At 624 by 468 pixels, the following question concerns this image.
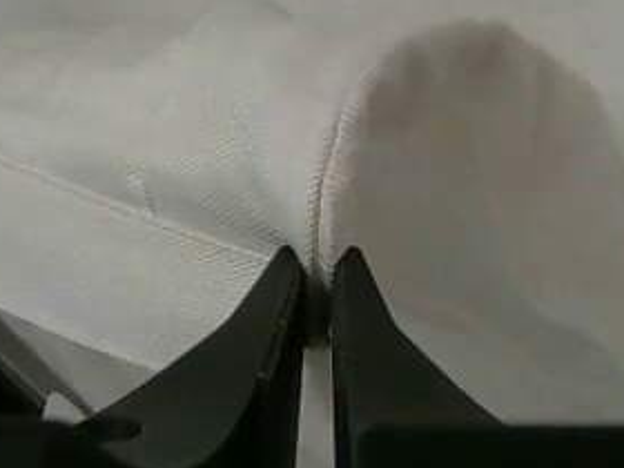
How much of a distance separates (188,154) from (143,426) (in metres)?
0.096

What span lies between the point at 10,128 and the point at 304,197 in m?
0.093

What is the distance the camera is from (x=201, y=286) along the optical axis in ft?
0.565

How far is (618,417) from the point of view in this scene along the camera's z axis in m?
0.362

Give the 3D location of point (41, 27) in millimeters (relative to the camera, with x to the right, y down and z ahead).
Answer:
(-194, -148, 626)

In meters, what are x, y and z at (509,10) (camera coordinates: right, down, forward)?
(0.091, -0.103, 0.390)

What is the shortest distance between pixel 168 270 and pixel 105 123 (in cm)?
3.6

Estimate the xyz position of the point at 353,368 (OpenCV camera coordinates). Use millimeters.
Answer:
(4, 14, 93)

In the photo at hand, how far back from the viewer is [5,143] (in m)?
0.202

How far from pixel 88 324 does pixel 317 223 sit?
73mm

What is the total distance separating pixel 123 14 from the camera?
1.864 ft

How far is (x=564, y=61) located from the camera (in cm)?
37.6

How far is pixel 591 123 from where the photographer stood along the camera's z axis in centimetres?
36.4

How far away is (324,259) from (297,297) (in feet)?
0.064

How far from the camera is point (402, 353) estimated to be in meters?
0.098

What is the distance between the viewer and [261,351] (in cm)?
10.0

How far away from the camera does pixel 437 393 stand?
3.44 inches
